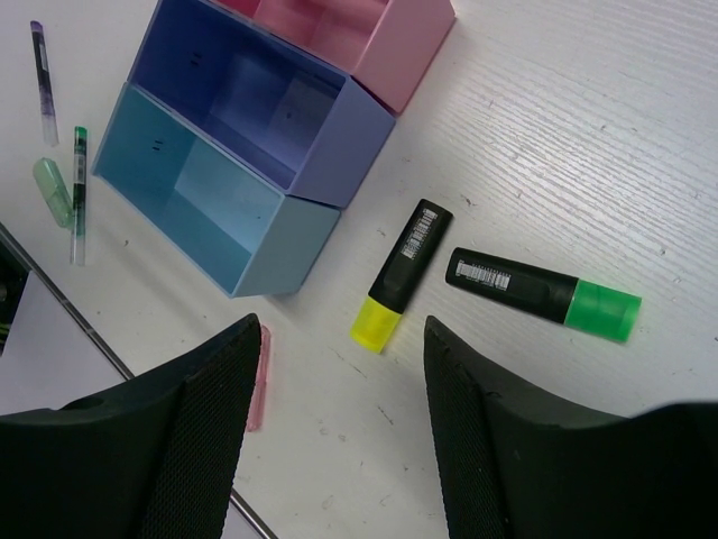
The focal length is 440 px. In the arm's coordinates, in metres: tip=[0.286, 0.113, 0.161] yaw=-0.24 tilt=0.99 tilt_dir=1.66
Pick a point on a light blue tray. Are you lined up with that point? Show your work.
Light blue tray: pixel (192, 185)
Where the gripper would land, going straight down: (451, 309)
Error right in the image ≈ -0.225 m
Error up in the image ≈ 0.099 m
Image right, in the arm's axes = (cos(yaw), sin(yaw)) = (cos(-0.24), sin(-0.24)) = (0.971, -0.238)
Image up, in the arm's axes = (-sin(yaw), cos(yaw)) = (0.238, 0.971)
Move = error right * image right + error up * image up = -0.225 * (0.971, -0.238) + 0.099 * (0.238, 0.971) = (-0.195, 0.150) m
Goal = tip + move = (0.286, 0.113) + (-0.195, 0.150) = (0.091, 0.263) m
Length of the move = sqrt((-0.195)^2 + 0.150^2) = 0.246 m
Lined up (within 0.02 m)? 0.246 >= 0.02, so no
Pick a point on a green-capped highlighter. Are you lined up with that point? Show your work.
Green-capped highlighter: pixel (544, 292)
Where the gripper would land, going straight down: (451, 309)
Error right in the image ≈ 0.057 m
Error up in the image ≈ 0.012 m
Image right, in the arm's axes = (cos(yaw), sin(yaw)) = (cos(-0.24), sin(-0.24)) = (0.971, -0.238)
Image up, in the arm's axes = (-sin(yaw), cos(yaw)) = (0.238, 0.971)
Move = error right * image right + error up * image up = 0.057 * (0.971, -0.238) + 0.012 * (0.238, 0.971) = (0.058, -0.002) m
Goal = tip + move = (0.286, 0.113) + (0.058, -0.002) = (0.344, 0.111) m
Length of the move = sqrt(0.058^2 + (-0.002)^2) = 0.058 m
Lined up (within 0.02 m)? 0.058 >= 0.02, so no
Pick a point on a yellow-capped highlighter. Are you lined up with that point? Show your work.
Yellow-capped highlighter: pixel (403, 273)
Where the gripper would land, going straight down: (451, 309)
Error right in the image ≈ -0.028 m
Error up in the image ≈ 0.022 m
Image right, in the arm's axes = (cos(yaw), sin(yaw)) = (cos(-0.24), sin(-0.24)) = (0.971, -0.238)
Image up, in the arm's axes = (-sin(yaw), cos(yaw)) = (0.238, 0.971)
Move = error right * image right + error up * image up = -0.028 * (0.971, -0.238) + 0.022 * (0.238, 0.971) = (-0.022, 0.028) m
Goal = tip + move = (0.286, 0.113) + (-0.022, 0.028) = (0.264, 0.141) m
Length of the move = sqrt((-0.022)^2 + 0.028^2) = 0.036 m
Lined up (within 0.02 m)? 0.036 >= 0.02, so no
